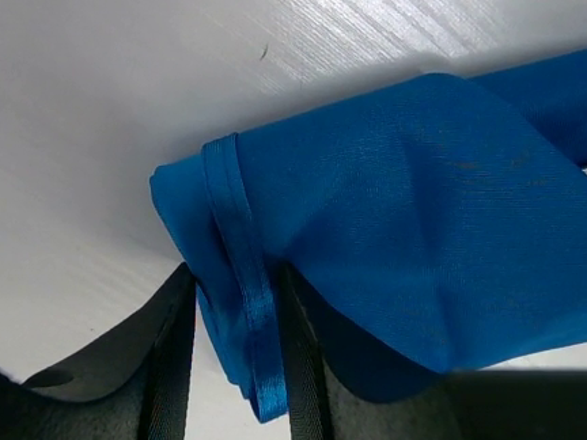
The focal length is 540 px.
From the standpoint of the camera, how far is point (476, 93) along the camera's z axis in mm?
130

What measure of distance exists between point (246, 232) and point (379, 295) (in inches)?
1.61

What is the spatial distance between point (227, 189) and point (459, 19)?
0.221ft

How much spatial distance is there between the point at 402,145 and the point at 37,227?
0.325ft

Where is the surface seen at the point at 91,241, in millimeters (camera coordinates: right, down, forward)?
(-57, 6, 145)

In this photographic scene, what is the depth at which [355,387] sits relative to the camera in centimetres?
6.9

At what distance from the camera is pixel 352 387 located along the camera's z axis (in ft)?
0.23

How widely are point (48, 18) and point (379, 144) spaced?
0.08 metres

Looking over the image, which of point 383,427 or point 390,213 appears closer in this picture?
point 383,427

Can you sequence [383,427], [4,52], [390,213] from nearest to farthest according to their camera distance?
[383,427] → [4,52] → [390,213]

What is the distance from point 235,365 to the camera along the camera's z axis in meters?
0.15

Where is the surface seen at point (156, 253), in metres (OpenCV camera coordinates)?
(-0.039, 0.010, 0.150)

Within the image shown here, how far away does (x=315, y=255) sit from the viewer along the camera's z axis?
5.53 inches

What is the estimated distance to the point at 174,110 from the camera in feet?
0.42

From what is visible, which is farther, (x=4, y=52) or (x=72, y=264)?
(x=72, y=264)

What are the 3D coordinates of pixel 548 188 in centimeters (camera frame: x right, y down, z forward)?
(6.1, -0.8, 13.4)

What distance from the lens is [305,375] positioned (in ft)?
0.29

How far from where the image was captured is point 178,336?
100 mm

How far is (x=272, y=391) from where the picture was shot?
15.5 centimetres

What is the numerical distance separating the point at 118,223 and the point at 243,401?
0.08 meters

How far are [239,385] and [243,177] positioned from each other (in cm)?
6.6

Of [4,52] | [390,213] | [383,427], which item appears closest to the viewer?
[383,427]
